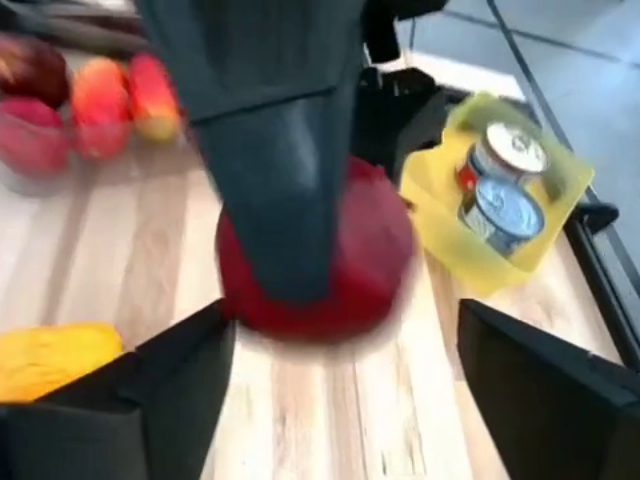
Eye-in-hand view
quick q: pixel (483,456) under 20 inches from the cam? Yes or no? Yes.
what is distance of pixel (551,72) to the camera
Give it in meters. 2.885
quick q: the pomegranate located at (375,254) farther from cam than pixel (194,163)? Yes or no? No.
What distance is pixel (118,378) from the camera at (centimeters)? 6.4
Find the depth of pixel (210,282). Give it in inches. 15.7
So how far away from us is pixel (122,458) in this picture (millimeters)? 54
